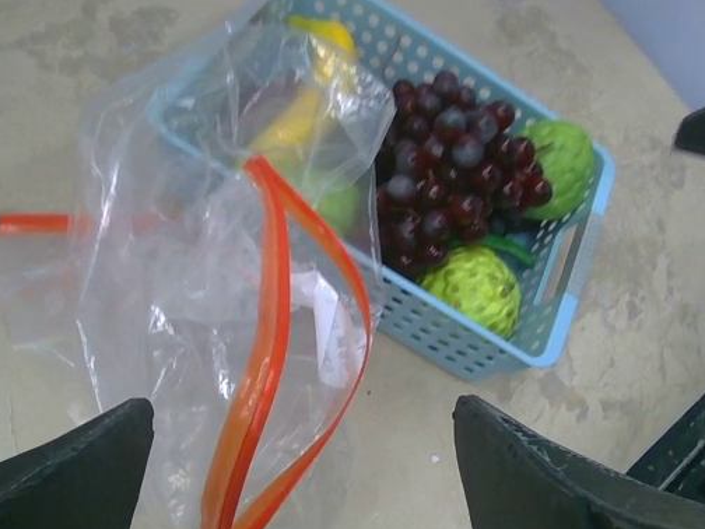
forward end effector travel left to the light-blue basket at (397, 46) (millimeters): 365
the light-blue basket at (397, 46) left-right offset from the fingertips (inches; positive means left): -2.5
